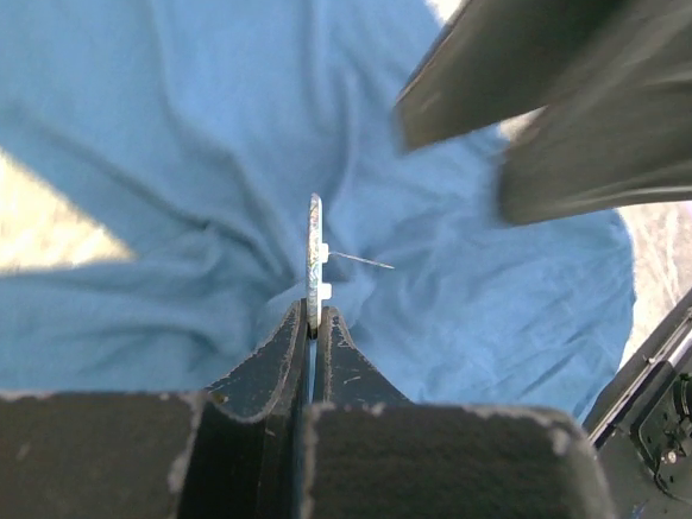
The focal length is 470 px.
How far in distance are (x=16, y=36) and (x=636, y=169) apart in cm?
35.2

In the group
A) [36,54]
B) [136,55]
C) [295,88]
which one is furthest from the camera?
[295,88]

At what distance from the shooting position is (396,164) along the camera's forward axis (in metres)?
0.402

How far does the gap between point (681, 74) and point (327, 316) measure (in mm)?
94

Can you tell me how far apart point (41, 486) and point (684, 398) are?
1.908ft

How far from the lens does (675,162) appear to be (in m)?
0.092

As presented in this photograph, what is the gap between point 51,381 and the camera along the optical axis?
0.237 m

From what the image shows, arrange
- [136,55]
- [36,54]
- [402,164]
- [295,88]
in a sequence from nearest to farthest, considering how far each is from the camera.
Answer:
[36,54] < [136,55] < [295,88] < [402,164]

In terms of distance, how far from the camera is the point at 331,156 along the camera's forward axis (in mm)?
369

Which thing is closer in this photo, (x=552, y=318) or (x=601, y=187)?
(x=601, y=187)

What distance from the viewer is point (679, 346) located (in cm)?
52.0

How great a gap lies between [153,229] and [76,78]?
0.113 meters

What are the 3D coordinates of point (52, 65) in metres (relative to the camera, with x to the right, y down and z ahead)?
(-0.188, -0.124, 0.291)

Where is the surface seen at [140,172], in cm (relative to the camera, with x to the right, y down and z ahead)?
(-12.4, -5.3, 27.8)

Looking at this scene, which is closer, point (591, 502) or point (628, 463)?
point (591, 502)

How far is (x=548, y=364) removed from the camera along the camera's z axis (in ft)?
1.326

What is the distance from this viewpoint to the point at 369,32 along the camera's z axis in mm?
441

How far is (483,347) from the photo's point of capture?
38.1 cm

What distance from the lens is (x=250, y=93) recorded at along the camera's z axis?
35.6cm

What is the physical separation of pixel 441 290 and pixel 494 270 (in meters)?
0.066

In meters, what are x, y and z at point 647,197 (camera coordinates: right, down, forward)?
(0.061, -0.013, 0.095)

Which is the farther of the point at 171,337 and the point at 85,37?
the point at 85,37

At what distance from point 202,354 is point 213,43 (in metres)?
0.239
